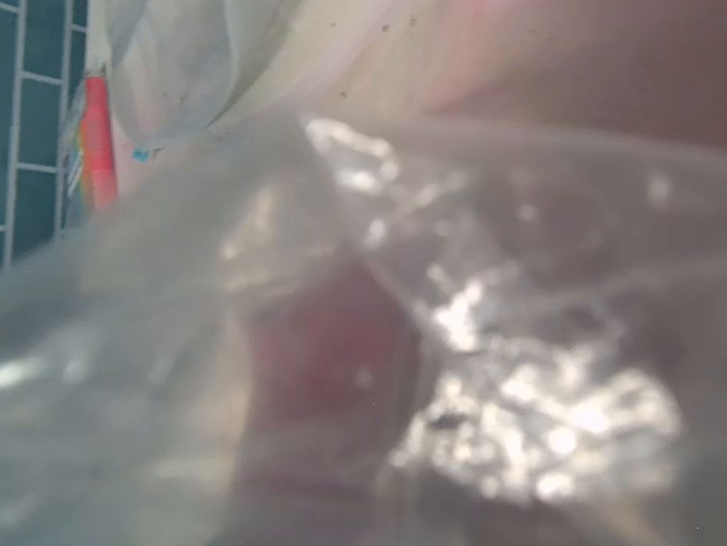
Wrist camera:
Q: When you look at this photo, can you tell me which of the two, the point at (x=611, y=36) or the point at (x=463, y=71), is positioned farther away from the camera that took it?
A: point at (x=463, y=71)
Q: I want to know how far the point at (x=684, y=136) is from the camera. Use m. Round it. Digits only.
A: 0.12
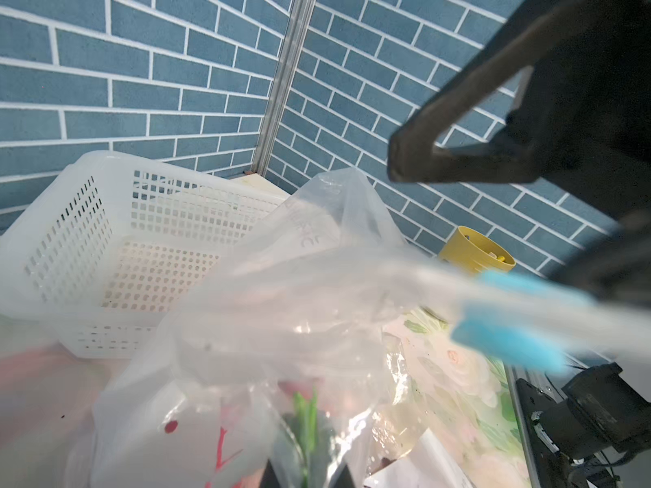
Q: When you look at this photo, can you tell me which of the two, the point at (x=214, y=100) or the point at (x=399, y=471), is positioned farther away from the camera that took it?
A: point at (x=214, y=100)
Q: I want to know how far the point at (x=185, y=145) is from the camera. Use m. Round it. Digits only.
A: 0.52
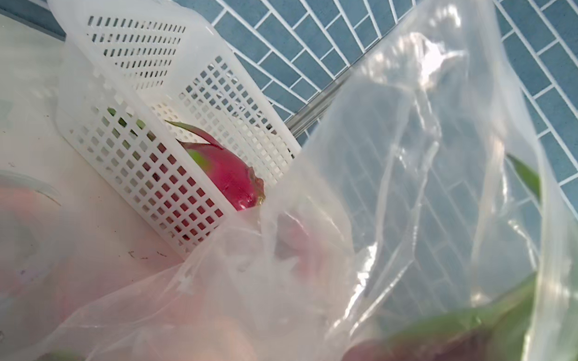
Q: When you look at this photo, can you tell me which of the two, the point at (x=4, y=143) or the point at (x=300, y=109), is positioned farther away from the camera that took it?
A: point at (x=300, y=109)
Q: I want to know how far the point at (x=178, y=46) is from the camera. Use m. Round it. Digits only.
A: 0.42
